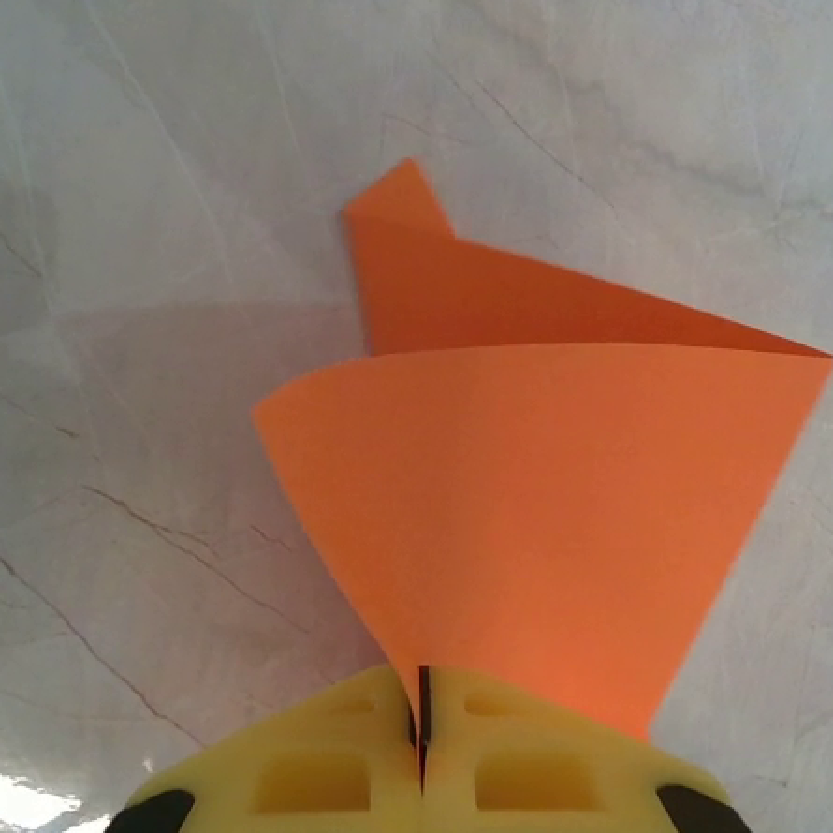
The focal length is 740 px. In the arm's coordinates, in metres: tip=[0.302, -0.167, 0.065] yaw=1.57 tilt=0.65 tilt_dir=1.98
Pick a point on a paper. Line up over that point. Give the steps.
Paper: pixel (541, 525)
Where the gripper would land: (268, 584)
Error right in the image ~ 0.054 m
Error up in the image ~ 0.004 m
Image right, in the arm's axes = (cos(yaw), sin(yaw)) = (cos(1.57), sin(1.57)) = (0.001, 1.000)
Image up, in the arm's axes = (-sin(yaw), cos(yaw)) = (-1.000, 0.001)
Move = error right * image right + error up * image up = 0.054 * (0.001, 1.000) + 0.004 * (-1.000, 0.001) = (-0.004, 0.054) m
Target = tip + move = (0.302, -0.167) + (-0.004, 0.054) = (0.298, -0.113) m
Distance to move = sqrt((-0.004)**2 + 0.054**2) = 0.054 m
Lined up already (within 0.02 m)? 0.054 >= 0.02, so no
